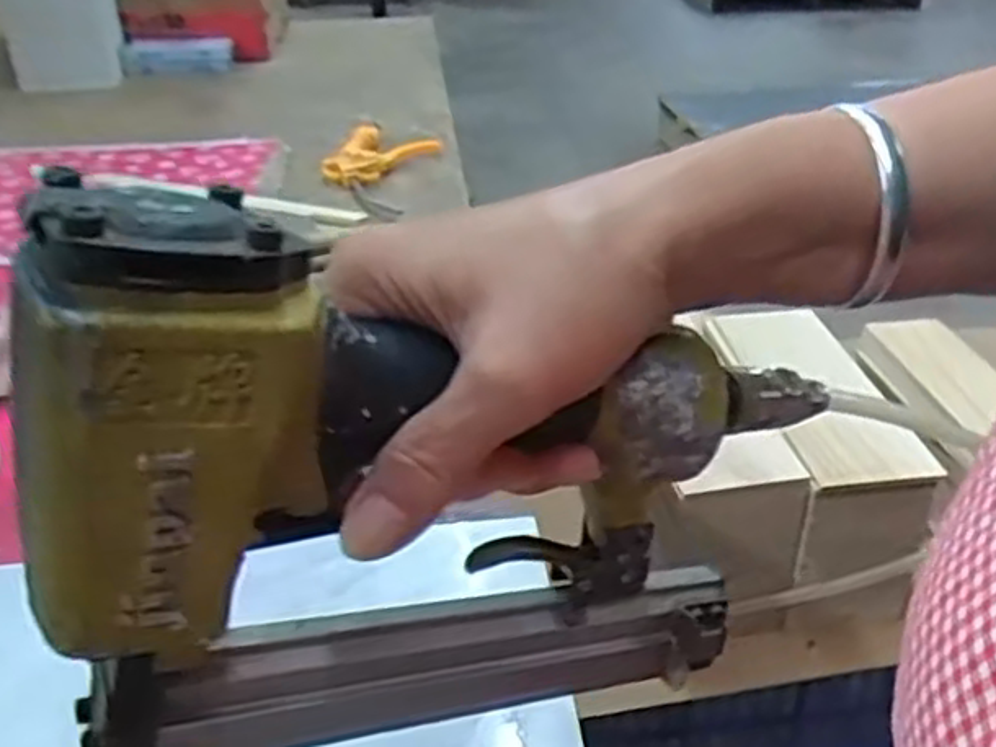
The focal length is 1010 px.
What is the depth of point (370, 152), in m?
0.987
